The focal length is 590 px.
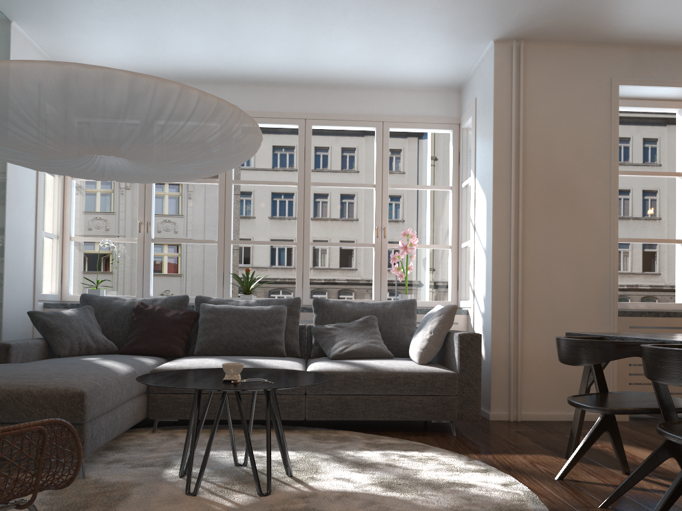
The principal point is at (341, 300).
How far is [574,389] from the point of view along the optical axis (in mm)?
4318

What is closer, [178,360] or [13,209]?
[178,360]

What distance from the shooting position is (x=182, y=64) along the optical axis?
15.9 feet

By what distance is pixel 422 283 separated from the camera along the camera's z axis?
2257 inches

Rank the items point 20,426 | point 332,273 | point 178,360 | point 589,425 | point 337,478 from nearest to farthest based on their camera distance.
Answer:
point 20,426 < point 337,478 < point 178,360 < point 589,425 < point 332,273

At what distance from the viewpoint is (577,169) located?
4352 mm

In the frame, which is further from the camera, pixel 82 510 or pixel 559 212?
pixel 559 212

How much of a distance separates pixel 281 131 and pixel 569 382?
59415mm

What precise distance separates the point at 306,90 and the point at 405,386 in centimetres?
294

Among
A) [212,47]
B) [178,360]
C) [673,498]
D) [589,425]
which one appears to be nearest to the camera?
[673,498]

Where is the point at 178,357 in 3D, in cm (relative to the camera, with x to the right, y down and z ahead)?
(-116, 41, 420)

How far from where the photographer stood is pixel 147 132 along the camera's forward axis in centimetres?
239

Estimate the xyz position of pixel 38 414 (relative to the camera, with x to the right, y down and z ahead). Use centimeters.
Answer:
(-133, 50, 259)

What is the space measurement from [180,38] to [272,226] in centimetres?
5688

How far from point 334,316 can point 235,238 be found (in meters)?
57.0

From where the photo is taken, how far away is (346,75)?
16.5 ft

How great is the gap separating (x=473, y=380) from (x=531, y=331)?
0.88 meters

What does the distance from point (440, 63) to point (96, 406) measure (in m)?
3.69

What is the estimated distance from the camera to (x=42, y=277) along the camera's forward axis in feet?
112

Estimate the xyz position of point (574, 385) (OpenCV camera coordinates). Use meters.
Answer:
(1.71, 0.63, 4.32)

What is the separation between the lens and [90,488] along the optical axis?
247 cm

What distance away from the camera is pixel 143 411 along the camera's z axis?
3528 millimetres

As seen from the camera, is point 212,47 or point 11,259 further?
point 212,47
